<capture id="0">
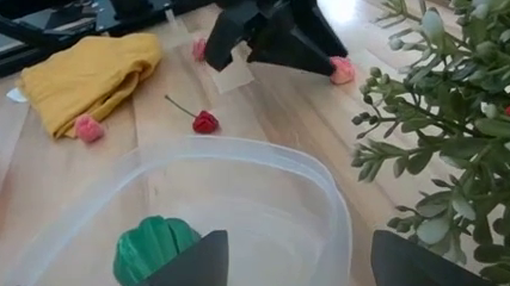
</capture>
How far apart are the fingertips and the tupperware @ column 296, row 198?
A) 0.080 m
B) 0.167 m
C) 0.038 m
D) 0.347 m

B

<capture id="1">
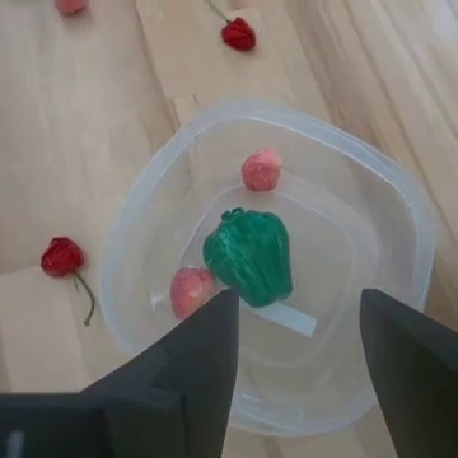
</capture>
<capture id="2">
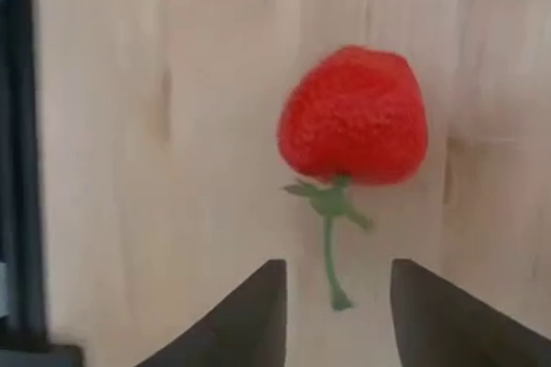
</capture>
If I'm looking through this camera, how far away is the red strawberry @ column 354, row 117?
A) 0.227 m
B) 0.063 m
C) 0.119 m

C

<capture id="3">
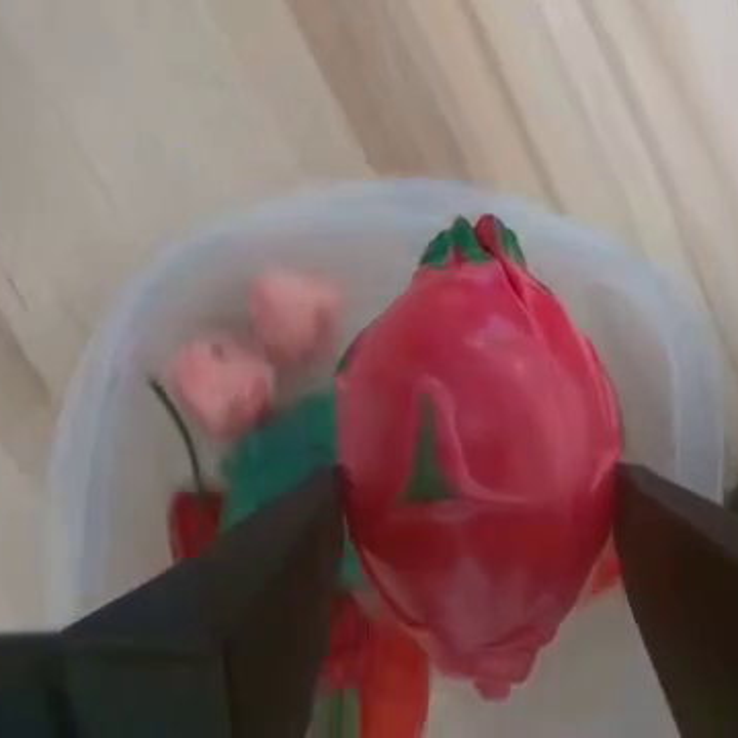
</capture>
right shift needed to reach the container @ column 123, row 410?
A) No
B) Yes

A

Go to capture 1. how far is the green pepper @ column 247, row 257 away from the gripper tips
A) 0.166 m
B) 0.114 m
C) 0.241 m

B

